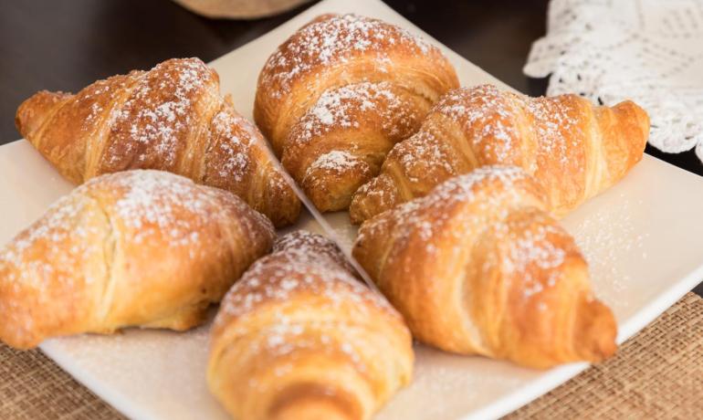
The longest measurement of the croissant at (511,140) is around 12.0 centimetres.
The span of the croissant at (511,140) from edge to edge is 5.2 centimetres.
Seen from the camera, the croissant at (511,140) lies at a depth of 51.4 centimetres.
